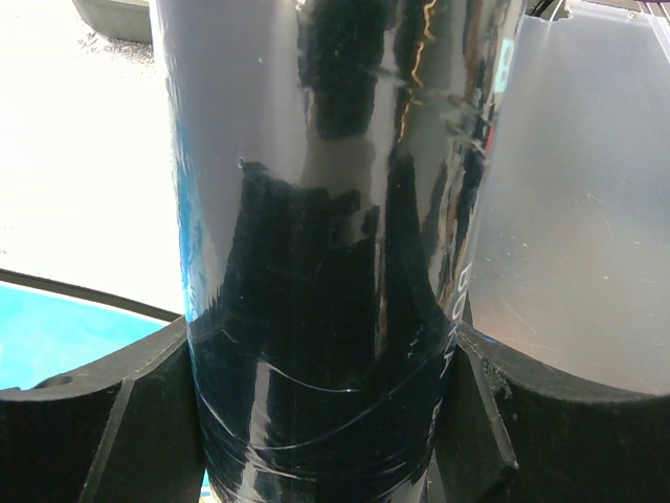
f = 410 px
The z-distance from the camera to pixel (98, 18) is 17.0 inches.
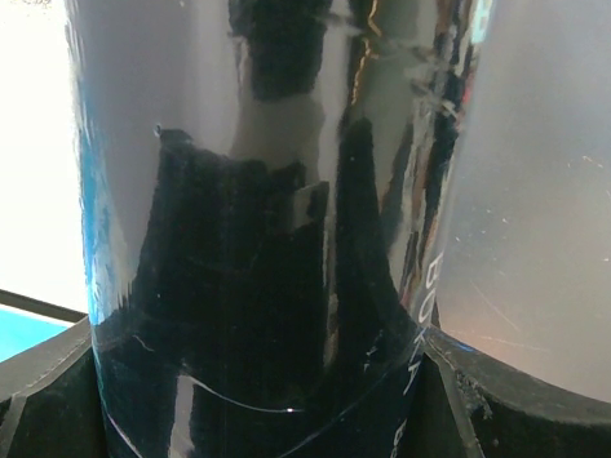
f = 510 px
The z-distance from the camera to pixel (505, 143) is 19.0 inches.
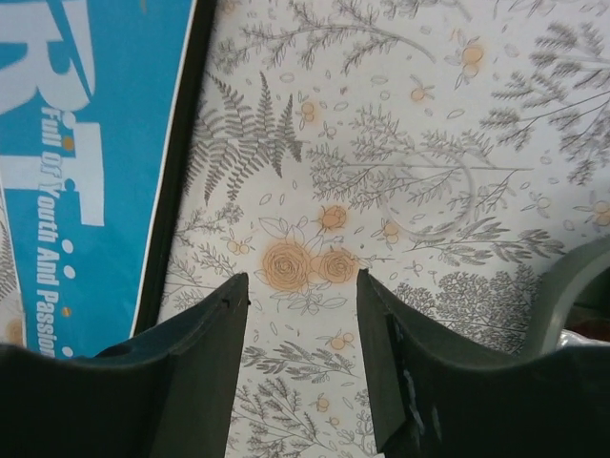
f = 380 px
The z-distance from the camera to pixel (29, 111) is 12.0 inches.
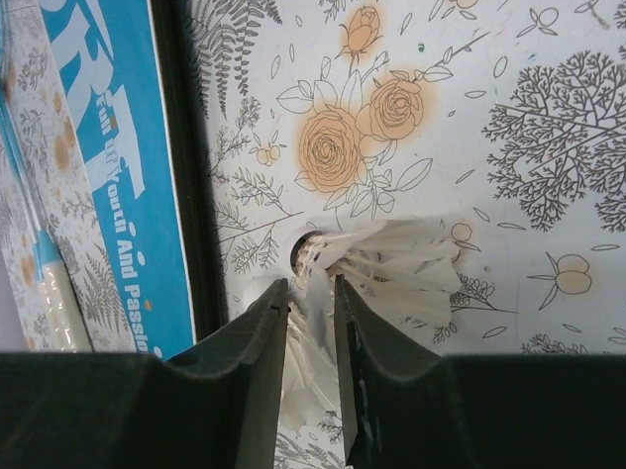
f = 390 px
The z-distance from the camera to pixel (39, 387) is 1.3 inches.
